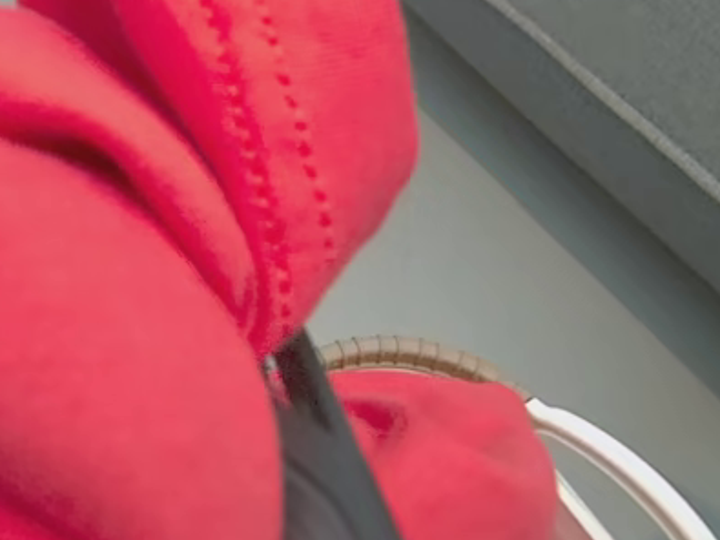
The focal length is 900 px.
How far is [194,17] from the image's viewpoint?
0.08 metres

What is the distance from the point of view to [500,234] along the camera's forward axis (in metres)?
0.58

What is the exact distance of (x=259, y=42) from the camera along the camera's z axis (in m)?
0.08

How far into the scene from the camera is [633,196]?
1.778 ft

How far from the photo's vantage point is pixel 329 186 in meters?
0.09

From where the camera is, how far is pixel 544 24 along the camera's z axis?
1.652ft

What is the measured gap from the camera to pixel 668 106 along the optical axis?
0.47 metres

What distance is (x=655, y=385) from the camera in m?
0.56

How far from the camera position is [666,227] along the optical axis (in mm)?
536
